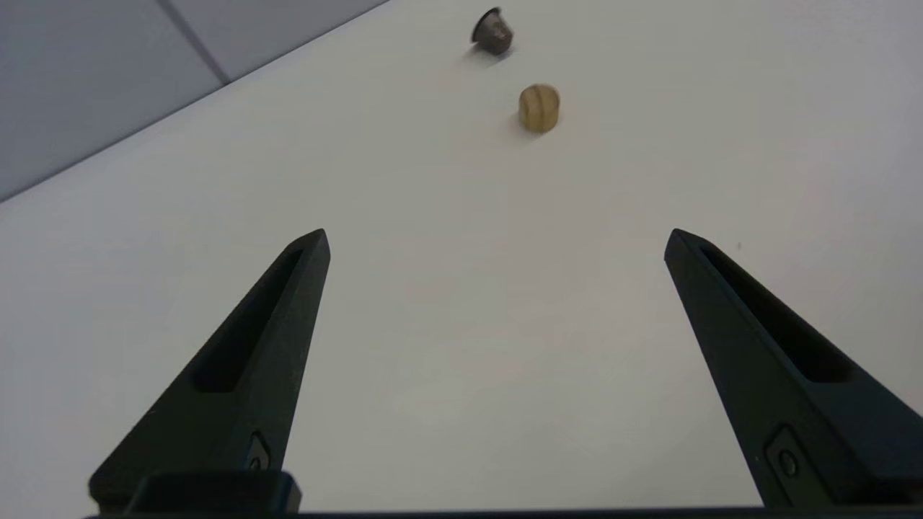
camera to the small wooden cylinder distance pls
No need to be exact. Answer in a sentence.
Its depth is about 14 inches.
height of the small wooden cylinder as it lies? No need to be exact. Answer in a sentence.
I'd say 1 inch.
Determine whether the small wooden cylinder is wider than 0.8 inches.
yes
